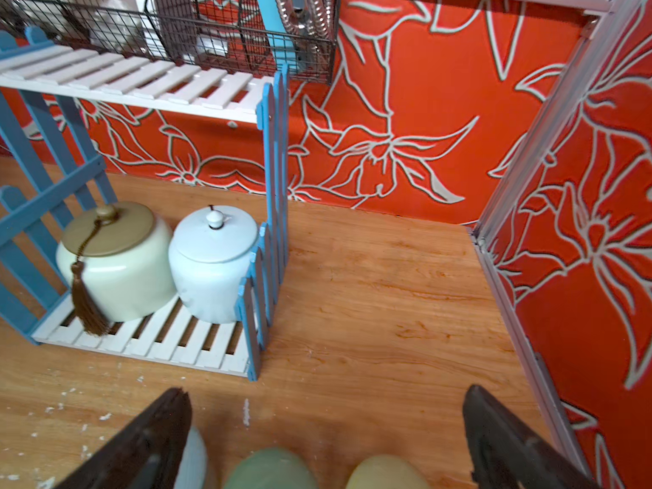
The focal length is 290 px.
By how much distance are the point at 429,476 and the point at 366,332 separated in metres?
0.170

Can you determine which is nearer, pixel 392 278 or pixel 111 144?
pixel 392 278

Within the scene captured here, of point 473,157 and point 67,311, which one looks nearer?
point 67,311

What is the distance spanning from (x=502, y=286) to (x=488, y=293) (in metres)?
0.110

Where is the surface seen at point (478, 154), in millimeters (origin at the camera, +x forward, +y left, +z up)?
(565, -303, 167)

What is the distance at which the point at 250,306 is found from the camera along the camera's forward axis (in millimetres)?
286

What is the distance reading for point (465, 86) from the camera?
0.492m

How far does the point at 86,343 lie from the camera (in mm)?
362

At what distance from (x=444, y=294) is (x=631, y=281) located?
227 mm

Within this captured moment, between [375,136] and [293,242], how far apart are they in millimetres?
255

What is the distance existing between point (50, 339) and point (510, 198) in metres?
0.790

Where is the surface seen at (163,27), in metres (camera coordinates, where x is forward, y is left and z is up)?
(0.366, 0.212, 0.264)

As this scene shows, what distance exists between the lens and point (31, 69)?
0.909ft

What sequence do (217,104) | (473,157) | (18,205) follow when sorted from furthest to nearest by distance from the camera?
(473,157)
(18,205)
(217,104)

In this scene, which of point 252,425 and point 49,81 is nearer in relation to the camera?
point 49,81

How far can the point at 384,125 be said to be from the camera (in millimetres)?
549

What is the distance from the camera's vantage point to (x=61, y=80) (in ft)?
0.874

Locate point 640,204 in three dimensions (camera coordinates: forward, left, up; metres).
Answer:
(0.352, -0.387, 0.046)

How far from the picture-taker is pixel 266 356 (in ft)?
1.286

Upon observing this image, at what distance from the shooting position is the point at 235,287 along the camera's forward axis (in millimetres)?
339

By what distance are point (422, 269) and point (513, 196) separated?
0.248 m

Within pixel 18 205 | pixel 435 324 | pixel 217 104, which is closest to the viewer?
pixel 217 104

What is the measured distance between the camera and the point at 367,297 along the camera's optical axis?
18.79 inches
